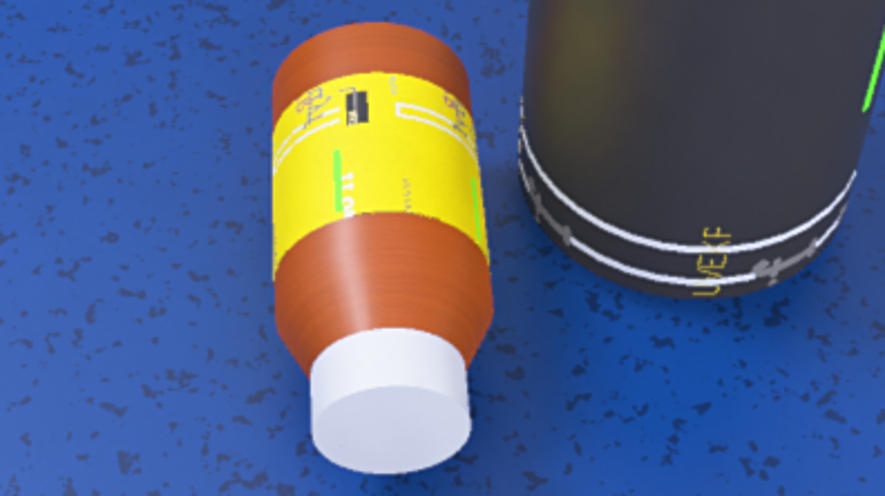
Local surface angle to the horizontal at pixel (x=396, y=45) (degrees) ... 14
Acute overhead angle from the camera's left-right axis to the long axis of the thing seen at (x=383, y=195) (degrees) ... 86
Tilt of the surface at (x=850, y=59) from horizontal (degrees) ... 90
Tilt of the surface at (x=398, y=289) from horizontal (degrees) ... 28
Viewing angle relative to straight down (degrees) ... 39
